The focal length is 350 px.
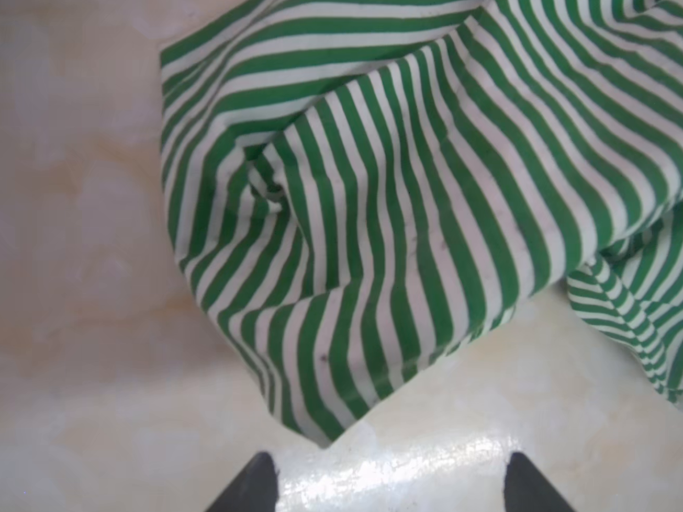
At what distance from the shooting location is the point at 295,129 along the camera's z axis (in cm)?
14.2

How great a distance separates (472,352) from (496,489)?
67mm

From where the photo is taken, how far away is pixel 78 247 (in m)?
0.146

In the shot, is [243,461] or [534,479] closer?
[534,479]

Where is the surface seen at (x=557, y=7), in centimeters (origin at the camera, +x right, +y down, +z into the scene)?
(9.5, -10.2, 14.6)

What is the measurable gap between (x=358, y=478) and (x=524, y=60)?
18.2 cm

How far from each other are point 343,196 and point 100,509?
0.145 metres

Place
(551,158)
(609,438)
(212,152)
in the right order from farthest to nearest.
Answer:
1. (609,438)
2. (212,152)
3. (551,158)

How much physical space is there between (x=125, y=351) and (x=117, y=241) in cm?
4.0

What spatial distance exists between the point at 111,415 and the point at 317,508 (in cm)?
8.9

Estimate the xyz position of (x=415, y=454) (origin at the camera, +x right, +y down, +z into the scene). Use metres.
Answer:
(0.035, 0.087, 0.157)

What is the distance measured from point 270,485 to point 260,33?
5.63 inches

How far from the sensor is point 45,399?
0.143m

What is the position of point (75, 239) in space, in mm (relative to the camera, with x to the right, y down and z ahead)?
(-96, -5, 146)

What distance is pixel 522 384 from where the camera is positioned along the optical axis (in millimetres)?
164

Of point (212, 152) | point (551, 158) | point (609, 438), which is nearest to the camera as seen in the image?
point (551, 158)

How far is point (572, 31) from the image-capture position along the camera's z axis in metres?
0.143

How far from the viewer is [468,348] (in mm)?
161

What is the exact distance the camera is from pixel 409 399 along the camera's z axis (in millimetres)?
157

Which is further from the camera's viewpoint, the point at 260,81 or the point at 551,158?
the point at 260,81

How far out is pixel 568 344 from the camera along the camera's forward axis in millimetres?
167

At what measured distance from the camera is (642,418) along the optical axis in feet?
0.561

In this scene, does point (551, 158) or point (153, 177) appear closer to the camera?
point (551, 158)
